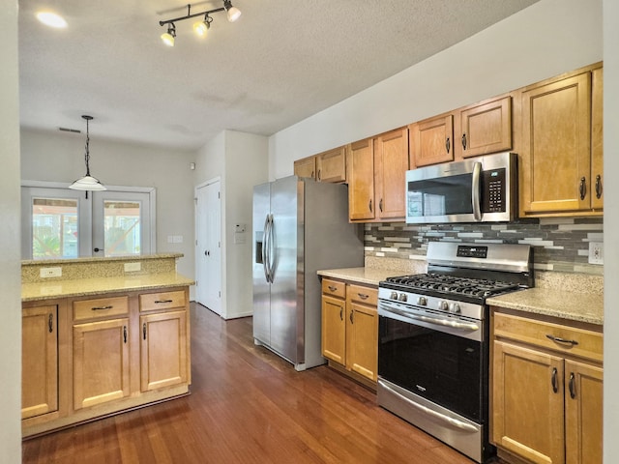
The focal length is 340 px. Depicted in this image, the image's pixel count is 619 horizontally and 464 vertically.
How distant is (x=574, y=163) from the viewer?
181 cm

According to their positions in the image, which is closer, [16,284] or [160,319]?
[16,284]

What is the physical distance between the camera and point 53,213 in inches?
201

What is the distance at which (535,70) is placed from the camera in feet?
7.21

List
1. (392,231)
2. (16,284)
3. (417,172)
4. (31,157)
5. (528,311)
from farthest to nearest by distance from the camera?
(31,157), (392,231), (417,172), (528,311), (16,284)

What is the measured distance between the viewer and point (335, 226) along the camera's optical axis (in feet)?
10.9

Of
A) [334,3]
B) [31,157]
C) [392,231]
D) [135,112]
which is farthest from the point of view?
[31,157]

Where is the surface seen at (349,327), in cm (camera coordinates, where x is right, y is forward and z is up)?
(34, 287, -80)

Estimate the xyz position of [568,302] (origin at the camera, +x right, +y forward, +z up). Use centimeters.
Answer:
(133, 175, -36)

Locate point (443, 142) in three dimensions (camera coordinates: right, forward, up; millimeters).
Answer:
(953, 2432, 636)

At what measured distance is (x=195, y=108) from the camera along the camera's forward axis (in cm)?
399

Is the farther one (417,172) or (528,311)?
(417,172)

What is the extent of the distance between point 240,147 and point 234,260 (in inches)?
64.6

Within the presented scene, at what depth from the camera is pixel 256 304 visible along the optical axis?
150 inches

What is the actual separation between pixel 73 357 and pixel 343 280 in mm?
2008

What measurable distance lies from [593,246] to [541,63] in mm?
1183

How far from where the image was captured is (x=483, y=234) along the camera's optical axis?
97.9 inches

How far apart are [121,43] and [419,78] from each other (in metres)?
2.41

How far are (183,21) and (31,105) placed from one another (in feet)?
9.01

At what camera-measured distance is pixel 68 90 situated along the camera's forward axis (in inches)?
136

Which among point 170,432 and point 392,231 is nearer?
point 170,432

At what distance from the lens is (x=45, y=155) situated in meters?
5.02

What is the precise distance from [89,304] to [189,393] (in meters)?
1.03
